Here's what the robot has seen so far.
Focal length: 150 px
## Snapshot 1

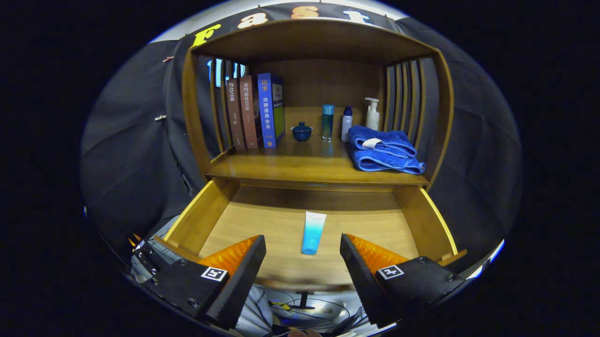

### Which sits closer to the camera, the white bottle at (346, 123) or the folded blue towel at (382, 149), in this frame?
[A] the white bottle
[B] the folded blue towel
[B]

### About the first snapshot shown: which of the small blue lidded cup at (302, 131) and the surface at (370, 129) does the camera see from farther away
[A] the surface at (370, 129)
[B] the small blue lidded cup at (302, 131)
[B]

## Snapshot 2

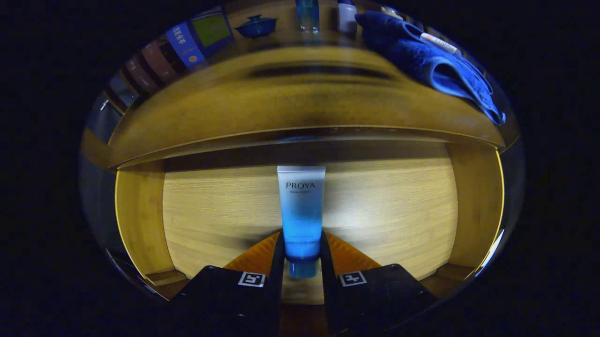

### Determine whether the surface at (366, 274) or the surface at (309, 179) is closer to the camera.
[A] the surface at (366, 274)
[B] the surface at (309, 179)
[A]

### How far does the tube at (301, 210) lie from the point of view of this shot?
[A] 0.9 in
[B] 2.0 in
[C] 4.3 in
[C]

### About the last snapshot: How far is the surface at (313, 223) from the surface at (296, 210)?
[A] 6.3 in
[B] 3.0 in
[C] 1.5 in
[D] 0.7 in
[D]

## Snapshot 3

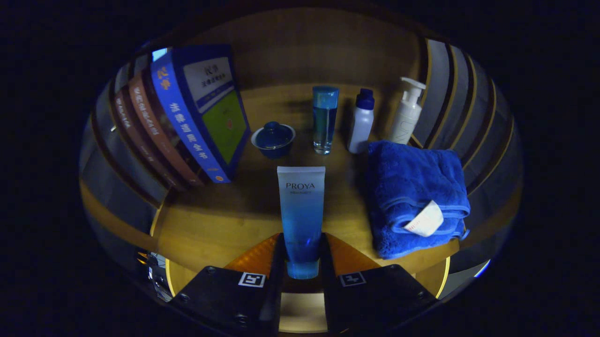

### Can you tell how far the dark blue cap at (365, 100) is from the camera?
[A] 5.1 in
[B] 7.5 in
[B]

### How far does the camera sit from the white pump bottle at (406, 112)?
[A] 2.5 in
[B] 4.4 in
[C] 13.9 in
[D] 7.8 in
[D]

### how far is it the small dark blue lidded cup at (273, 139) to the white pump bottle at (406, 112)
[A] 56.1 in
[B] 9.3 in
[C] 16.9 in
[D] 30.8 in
[B]

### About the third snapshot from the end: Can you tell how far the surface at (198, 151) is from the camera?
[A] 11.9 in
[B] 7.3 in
[A]

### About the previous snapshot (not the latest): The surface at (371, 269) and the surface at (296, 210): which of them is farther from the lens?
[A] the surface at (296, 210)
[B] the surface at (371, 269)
[A]

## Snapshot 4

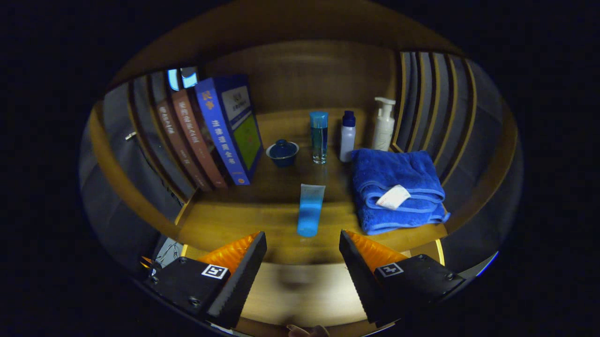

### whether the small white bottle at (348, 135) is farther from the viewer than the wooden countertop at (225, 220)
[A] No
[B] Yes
[B]

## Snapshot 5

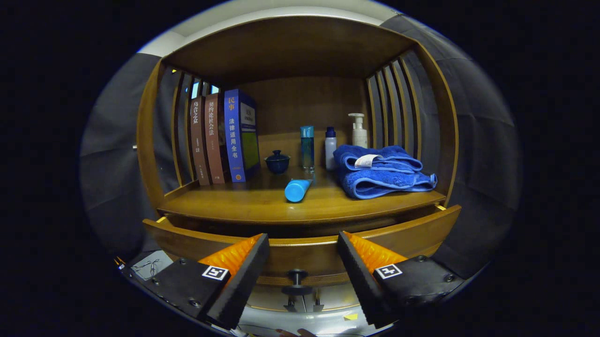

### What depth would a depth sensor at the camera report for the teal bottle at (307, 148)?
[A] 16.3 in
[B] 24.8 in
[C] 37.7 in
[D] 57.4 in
[A]

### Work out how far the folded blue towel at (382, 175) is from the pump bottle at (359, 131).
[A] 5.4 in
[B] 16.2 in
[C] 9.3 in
[C]

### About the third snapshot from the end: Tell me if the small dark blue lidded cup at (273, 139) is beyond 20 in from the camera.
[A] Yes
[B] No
[B]

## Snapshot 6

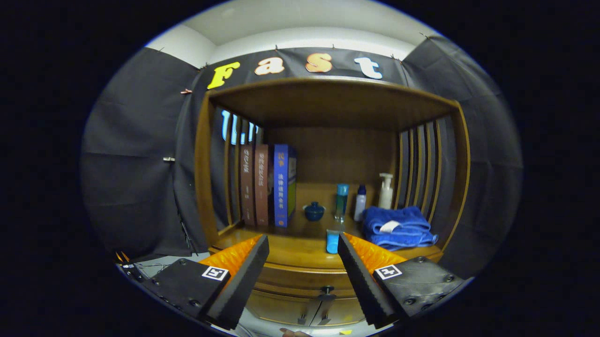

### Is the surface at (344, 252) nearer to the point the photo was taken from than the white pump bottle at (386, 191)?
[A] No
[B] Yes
[B]

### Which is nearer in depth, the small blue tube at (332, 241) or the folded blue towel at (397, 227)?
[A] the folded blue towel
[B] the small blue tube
[A]

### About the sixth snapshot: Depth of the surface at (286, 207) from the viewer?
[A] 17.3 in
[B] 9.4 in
[A]

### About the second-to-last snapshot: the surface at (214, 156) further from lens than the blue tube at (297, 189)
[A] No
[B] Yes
[B]

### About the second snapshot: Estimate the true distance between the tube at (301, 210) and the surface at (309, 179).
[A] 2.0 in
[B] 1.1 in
[B]

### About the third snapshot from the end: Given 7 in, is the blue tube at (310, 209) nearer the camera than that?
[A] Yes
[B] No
[B]

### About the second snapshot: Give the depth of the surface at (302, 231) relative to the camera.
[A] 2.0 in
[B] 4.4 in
[B]

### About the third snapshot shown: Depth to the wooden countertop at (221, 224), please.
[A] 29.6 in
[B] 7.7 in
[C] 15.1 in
[B]

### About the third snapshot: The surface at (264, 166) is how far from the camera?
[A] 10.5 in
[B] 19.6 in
[A]

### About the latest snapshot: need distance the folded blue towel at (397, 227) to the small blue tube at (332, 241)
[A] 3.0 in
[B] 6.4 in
[B]

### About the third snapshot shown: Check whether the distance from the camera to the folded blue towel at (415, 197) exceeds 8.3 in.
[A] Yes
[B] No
[B]

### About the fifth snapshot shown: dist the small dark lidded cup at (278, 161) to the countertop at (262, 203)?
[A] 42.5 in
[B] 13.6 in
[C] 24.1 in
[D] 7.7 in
[D]

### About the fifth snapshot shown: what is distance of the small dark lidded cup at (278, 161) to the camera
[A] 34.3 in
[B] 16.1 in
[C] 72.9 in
[B]

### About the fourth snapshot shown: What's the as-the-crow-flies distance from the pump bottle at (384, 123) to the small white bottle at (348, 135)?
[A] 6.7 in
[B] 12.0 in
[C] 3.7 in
[C]

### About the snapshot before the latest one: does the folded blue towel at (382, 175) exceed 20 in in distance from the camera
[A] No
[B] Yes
[A]

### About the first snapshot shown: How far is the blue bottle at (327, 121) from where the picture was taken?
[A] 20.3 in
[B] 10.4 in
[A]

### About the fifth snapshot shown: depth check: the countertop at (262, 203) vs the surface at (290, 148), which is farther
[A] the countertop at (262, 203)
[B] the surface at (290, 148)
[B]

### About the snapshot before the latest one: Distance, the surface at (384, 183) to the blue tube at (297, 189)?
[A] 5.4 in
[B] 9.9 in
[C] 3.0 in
[A]

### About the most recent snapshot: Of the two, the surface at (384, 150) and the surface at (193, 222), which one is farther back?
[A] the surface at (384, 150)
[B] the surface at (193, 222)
[B]

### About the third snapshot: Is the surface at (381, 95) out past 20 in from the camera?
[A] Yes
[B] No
[B]

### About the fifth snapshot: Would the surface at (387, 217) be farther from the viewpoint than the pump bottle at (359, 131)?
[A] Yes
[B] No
[B]

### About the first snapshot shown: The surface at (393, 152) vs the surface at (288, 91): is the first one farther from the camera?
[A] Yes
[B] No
[B]

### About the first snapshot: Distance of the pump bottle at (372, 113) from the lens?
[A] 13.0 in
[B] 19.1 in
[B]

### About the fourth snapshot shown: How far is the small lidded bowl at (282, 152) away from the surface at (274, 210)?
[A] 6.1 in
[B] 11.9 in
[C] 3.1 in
[A]

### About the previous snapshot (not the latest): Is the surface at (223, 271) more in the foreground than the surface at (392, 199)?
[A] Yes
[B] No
[A]

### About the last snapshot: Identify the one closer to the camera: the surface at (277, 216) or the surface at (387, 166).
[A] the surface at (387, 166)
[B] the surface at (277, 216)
[B]

